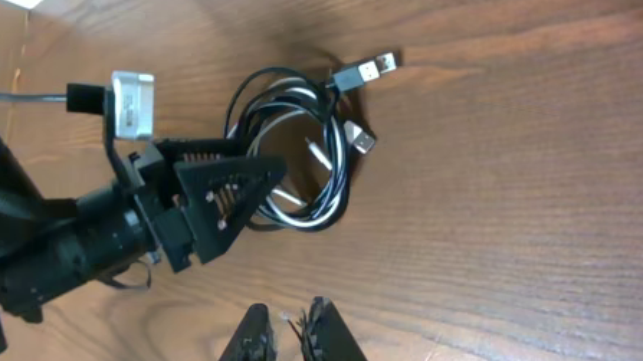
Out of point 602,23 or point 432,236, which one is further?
point 432,236

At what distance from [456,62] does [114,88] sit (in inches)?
8.74

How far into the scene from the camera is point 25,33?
3.100 ft

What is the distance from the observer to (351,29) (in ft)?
1.244

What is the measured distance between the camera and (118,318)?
54.6 centimetres

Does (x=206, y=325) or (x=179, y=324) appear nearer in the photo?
(x=206, y=325)

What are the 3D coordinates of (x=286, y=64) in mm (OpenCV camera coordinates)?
(-32, -106, 422)

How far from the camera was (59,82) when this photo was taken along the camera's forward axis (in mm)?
774

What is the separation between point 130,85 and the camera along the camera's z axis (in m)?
0.276

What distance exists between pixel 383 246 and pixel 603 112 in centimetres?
15.4

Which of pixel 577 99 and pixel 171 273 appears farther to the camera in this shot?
pixel 171 273

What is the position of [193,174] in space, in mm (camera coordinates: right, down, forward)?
(-79, -3, 281)

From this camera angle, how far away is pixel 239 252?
0.427 metres

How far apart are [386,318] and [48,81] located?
0.783 m

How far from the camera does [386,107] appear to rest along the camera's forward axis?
1.144ft

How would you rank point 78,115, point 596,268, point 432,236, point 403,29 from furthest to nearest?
point 78,115
point 403,29
point 432,236
point 596,268

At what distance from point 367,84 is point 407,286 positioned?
0.153 meters

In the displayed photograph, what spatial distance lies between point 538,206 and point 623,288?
5.6 cm

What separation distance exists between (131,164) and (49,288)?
9.1 cm

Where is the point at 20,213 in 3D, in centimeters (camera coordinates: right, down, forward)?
(-16.5, 1.8, 24.2)

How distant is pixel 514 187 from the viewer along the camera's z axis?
0.286 m

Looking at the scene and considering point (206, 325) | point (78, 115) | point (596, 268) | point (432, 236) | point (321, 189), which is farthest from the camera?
point (78, 115)

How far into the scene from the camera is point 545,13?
28.8 cm
